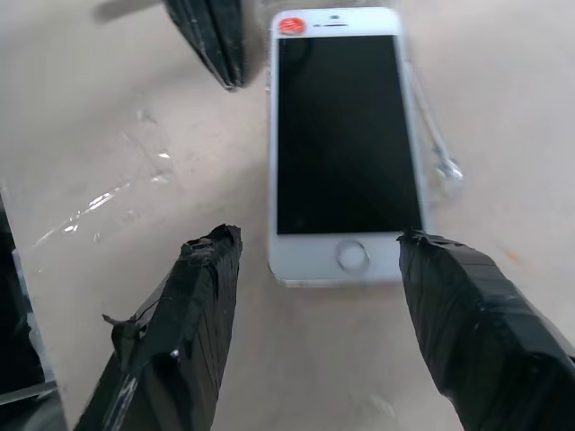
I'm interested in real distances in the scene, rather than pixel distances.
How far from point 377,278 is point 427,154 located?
5.6 cm

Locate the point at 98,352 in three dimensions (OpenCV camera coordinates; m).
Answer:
(-0.068, 0.050, 0.128)

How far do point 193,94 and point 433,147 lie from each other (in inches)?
4.22

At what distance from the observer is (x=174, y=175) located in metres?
0.149

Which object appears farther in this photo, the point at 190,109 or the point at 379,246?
the point at 190,109

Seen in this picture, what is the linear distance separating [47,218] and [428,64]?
0.584 ft

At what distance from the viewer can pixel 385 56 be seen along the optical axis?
0.157m

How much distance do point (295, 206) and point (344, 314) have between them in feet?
0.143

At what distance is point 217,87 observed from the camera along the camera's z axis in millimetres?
161

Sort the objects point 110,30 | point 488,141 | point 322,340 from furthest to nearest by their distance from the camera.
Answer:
1. point 110,30
2. point 488,141
3. point 322,340

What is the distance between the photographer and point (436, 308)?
7.6cm

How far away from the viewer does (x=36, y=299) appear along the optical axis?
135mm

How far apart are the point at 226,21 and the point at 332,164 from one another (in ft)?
0.249

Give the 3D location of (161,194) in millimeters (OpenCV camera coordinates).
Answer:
(-51, -8, 147)

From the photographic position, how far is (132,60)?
16.8 cm

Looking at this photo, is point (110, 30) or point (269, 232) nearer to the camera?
point (269, 232)

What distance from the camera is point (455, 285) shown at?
0.227 feet

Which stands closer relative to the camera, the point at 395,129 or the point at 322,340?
the point at 322,340

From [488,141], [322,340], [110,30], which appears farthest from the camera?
[110,30]

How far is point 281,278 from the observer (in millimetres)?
129

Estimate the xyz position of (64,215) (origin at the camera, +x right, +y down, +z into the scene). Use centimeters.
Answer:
(-9.1, 0.0, 14.6)

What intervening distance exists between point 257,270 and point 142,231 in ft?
0.165

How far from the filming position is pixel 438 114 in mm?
149
